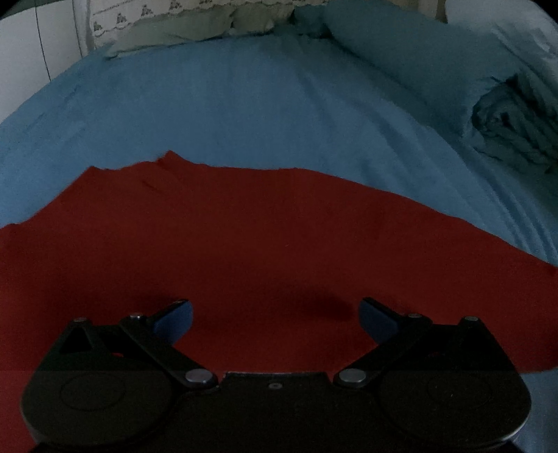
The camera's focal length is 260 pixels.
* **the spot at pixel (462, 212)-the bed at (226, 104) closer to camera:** spot at pixel (462, 212)
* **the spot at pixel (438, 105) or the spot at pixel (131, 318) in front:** spot at pixel (131, 318)
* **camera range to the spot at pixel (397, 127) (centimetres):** 27
